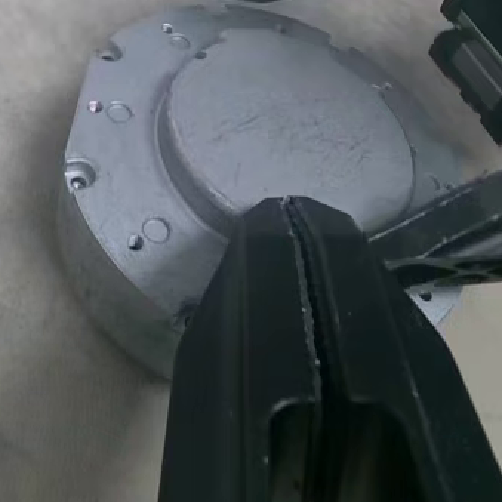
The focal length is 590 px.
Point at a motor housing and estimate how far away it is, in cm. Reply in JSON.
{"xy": [104, 283], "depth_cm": 10.1}
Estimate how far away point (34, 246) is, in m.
0.123
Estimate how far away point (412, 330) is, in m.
0.065
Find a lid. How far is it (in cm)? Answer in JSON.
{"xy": [280, 128], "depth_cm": 11.5}
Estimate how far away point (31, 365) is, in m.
0.109
